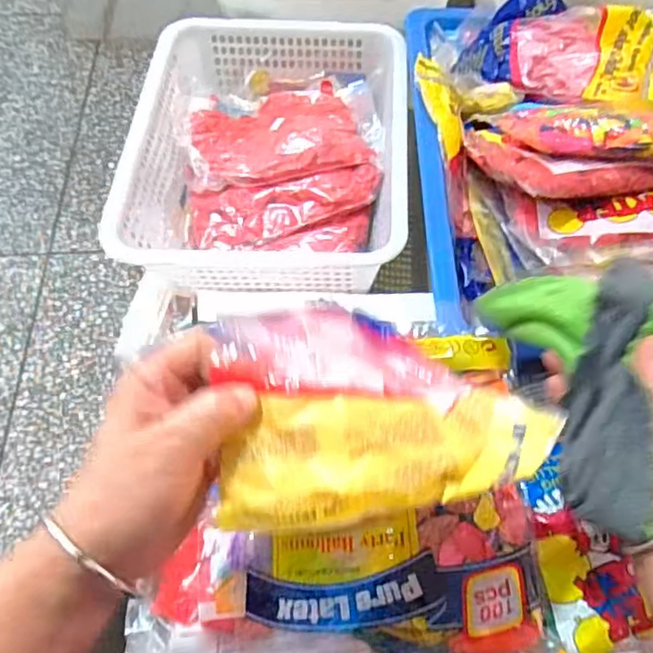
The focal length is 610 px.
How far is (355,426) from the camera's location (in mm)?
300

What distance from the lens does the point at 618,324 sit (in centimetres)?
37.3

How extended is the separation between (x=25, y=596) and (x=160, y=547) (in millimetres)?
56

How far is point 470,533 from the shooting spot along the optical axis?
40.5cm

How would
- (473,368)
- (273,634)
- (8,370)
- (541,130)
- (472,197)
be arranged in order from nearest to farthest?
(273,634)
(473,368)
(541,130)
(472,197)
(8,370)

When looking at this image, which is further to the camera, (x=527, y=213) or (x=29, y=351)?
(x=29, y=351)

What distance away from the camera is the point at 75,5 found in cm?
180.5

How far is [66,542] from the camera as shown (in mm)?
258

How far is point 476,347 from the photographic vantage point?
47.6cm

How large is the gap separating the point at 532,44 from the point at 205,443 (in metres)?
0.63

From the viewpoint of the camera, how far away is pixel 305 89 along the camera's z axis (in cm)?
82.2

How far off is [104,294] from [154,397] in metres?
1.16

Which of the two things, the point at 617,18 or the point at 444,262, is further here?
the point at 617,18

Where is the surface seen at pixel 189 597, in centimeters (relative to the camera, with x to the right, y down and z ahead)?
(-8.9, 17.8, 39.6)

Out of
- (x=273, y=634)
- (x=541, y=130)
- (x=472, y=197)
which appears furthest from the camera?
(x=472, y=197)

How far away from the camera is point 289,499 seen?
28.0cm

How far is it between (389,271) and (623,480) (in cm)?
41.9

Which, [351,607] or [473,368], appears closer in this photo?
[351,607]

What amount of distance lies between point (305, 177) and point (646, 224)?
360 millimetres

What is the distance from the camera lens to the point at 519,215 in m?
0.55

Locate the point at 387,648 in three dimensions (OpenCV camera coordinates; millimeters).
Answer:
(39, 207, 375)

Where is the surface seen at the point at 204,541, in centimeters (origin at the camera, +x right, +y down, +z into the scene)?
(-8.2, 14.6, 40.9)

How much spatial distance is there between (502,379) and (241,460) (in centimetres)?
25.3
